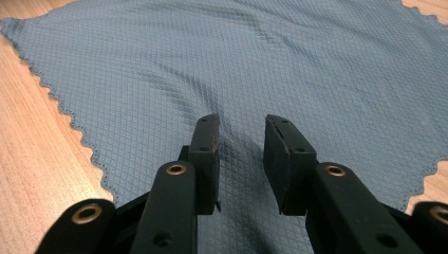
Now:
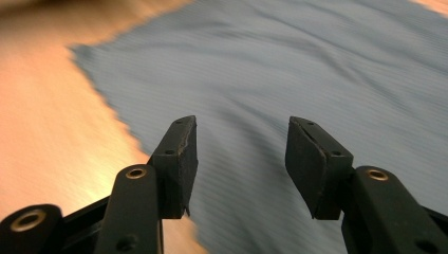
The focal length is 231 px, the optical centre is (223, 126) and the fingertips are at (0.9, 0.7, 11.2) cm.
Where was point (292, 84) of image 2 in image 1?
[221, 50]
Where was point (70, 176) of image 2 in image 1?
out of view
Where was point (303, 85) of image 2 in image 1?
[232, 50]
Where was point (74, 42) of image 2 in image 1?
[7, 16]
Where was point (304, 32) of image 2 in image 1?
[231, 0]
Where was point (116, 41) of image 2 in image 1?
[48, 15]
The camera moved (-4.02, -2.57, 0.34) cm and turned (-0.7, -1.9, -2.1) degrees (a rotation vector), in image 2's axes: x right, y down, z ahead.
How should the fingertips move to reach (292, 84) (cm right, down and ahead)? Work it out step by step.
Match in image 1: (221, 50)
Lens distortion: small
With the camera's turn undone = (221, 50) rotated by (0.7, 1.9, 2.1) degrees = (232, 47)
Parallax in x = 232 - 292 = -60 px
Pixels from centre = 232 - 223 = 9 px
Depth = (focal length * move right - pixels from centre * move ahead) / parallax = (231 * (-4.02) - 9 * 0.34) / (-60) = (-928.62 - 3.06) / (-60) = -931.68 / (-60) = 15.5 cm
Right of the camera = (x - centre x) * depth / focal length = (292 - 223) * 15.5 / 231 = 4.6 cm
Down from the camera = (y - centre y) * depth / focal length = (84 - 126) * 15.5 / 231 = -2.8 cm
Offset = (right, down, depth) - fingertips = (4.6, -2.8, 15.5) - (0.9, 0.7, 11.2) = (3.7, -3.5, 4.3) cm
Between the fingers? no
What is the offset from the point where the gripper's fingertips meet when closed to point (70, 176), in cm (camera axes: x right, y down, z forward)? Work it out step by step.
Match in image 1: out of view, so can't triangulate
Estimated depth ~ 11.7 cm
Right of the camera ~ -7.9 cm
Down from the camera ~ 2.5 cm
Offset = (right, down, depth) - fingertips = (-7.9, 2.5, 11.7) - (0.9, 0.7, 11.2) = (-8.8, 1.8, 0.5) cm
Between the fingers? no
